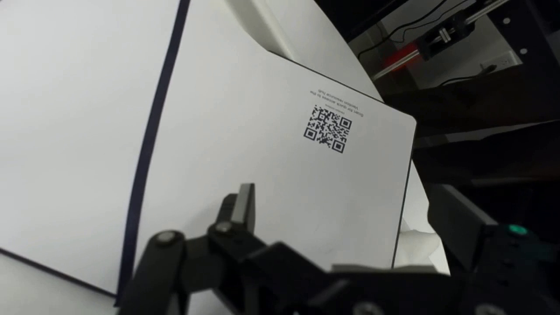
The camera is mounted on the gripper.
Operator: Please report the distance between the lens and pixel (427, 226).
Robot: 0.365m
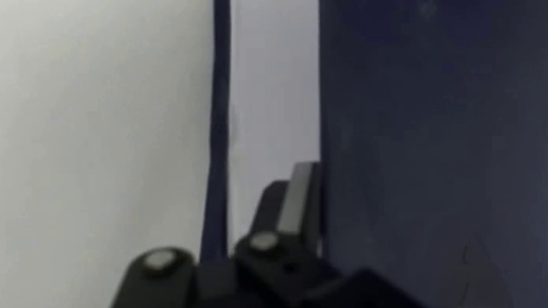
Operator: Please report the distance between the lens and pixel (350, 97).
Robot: 0.157m
